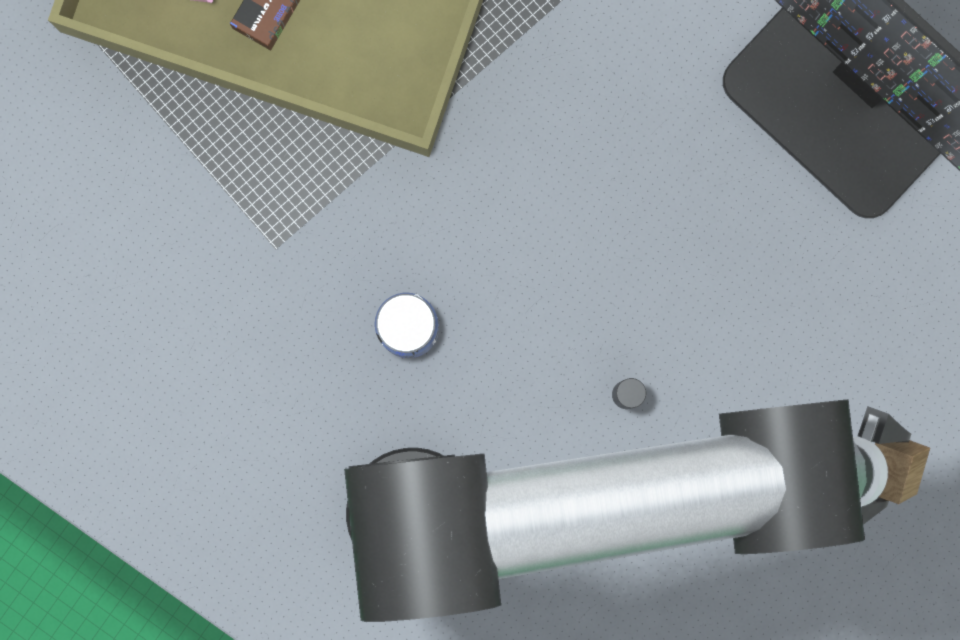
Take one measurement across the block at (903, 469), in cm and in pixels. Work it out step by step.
True span ≈ 5.0 cm
Endpoints: (902, 443), (905, 500)
Span in the image = √((905 - 902)² + (500 - 443)²) = 57 px
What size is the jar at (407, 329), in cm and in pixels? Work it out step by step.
True span ≈ 6.3 cm
Endpoints: (407, 293), (407, 357)
Span in the image = 357 - 293 = 64 px
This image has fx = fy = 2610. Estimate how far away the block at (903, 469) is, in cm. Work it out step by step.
Depth = focal length × true span / span in the image = 2610 × 5.0 / 57 = 228.9 cm
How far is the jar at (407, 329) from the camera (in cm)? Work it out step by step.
Depth = focal length × true span / span in the image = 2610 × 6.3 / 64 = 256.9 cm
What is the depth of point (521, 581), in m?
2.65
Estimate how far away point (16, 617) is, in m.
3.40
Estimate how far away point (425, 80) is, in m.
2.67
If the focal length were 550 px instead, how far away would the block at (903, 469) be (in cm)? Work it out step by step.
Depth = focal length × true span / span in the image = 550 × 5.0 / 57 = 48.2 cm
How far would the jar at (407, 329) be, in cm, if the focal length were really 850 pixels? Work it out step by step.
Depth = focal length × true span / span in the image = 850 × 6.3 / 64 = 83.7 cm
